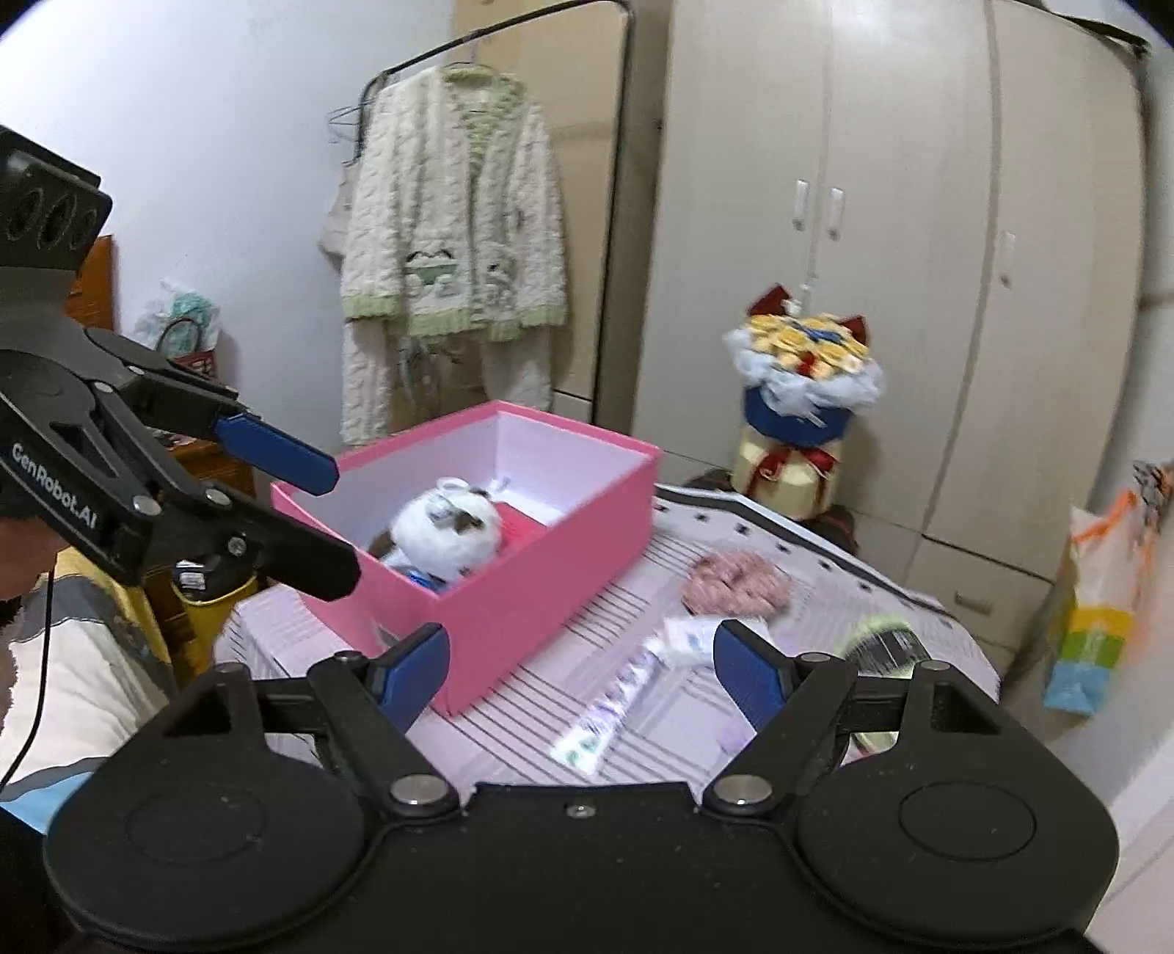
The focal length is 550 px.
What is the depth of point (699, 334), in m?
1.132
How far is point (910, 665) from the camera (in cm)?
33.2
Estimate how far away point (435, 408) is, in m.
1.773
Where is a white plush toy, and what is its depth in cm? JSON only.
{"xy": [450, 531], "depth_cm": 42.2}
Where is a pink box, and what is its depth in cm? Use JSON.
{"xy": [540, 591], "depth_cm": 39.2}
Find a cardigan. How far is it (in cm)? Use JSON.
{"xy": [454, 240], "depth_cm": 108.1}
